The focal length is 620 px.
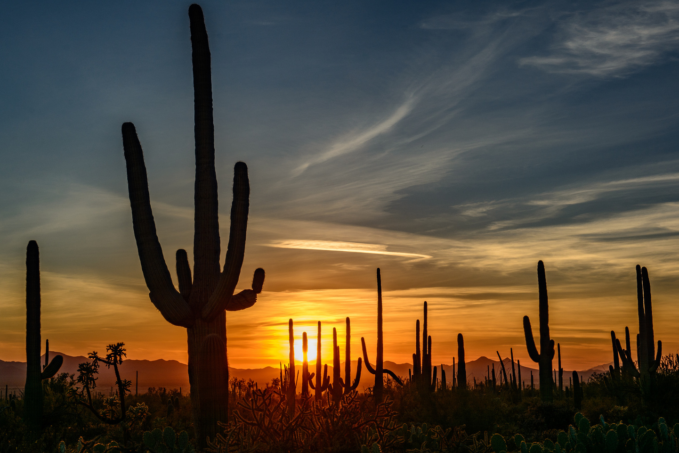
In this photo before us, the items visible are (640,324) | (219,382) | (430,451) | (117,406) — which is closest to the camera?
(430,451)

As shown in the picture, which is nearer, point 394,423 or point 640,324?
point 394,423

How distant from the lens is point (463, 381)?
29.5 m

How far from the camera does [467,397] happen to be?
22.6 meters

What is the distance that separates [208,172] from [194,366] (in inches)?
140

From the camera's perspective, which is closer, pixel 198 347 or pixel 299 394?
pixel 299 394

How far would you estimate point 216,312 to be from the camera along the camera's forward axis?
35.5 ft

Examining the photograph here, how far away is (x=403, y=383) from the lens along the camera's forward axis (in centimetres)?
2999

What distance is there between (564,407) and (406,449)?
16470 millimetres

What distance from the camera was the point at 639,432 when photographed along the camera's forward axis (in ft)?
18.6

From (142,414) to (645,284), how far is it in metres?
23.1

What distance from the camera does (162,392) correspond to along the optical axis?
34593 millimetres

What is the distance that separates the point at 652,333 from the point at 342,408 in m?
25.3

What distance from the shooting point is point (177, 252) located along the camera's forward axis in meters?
12.9

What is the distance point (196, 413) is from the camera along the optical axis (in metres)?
10.6

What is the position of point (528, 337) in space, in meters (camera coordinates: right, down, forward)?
(7.85, 4.62, 25.65)

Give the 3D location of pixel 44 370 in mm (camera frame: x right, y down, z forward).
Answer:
(-8684, 4221, 17961)

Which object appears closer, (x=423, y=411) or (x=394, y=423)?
(x=394, y=423)

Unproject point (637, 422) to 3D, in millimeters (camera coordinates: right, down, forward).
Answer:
(4189, 2752, 8675)

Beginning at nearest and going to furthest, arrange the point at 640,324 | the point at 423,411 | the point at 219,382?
the point at 219,382 < the point at 423,411 < the point at 640,324

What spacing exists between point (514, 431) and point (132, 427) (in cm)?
1299

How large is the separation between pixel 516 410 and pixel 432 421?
647 centimetres

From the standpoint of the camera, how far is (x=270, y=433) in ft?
19.3
